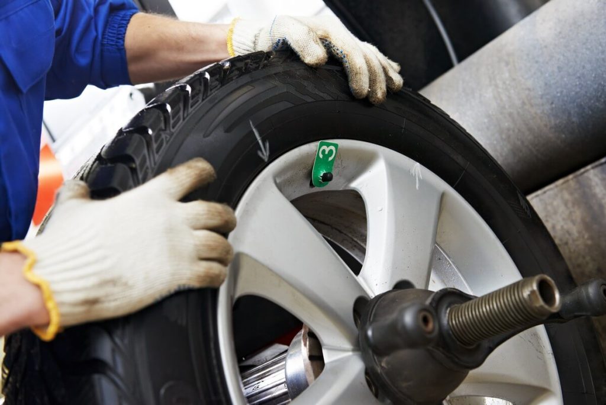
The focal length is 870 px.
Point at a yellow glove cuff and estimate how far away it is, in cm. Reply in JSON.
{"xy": [231, 37], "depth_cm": 112.5}
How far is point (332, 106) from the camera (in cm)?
92.2
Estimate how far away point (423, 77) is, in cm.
164.4
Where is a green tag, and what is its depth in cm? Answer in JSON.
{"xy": [324, 163], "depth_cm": 90.6}
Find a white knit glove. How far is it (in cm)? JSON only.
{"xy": [128, 247], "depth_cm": 71.4}
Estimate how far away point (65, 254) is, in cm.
70.0
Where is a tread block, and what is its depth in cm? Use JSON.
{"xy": [110, 180], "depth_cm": 77.3}
